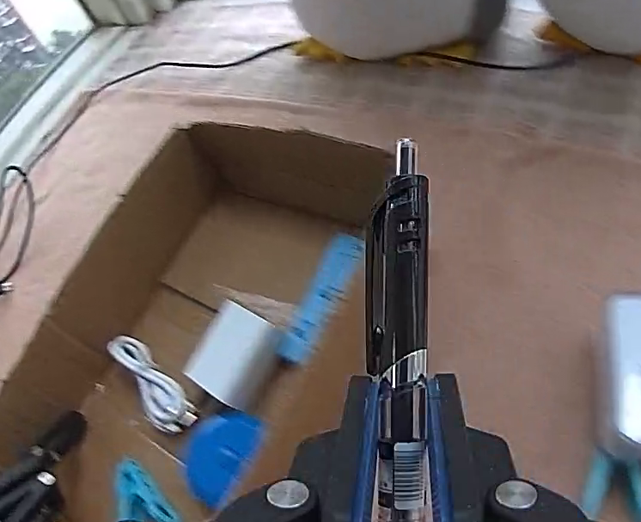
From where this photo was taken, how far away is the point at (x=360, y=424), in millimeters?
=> The depth is 100 mm.
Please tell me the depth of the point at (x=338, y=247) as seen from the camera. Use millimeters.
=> The point at (x=338, y=247) sits about 293 mm away.
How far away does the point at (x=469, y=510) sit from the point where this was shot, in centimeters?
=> Depth: 7.5 cm.
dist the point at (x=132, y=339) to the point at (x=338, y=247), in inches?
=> 5.9 in
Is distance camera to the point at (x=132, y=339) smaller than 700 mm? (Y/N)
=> Y.
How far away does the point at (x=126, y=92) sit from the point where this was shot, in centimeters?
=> Looks like 52.6 cm.
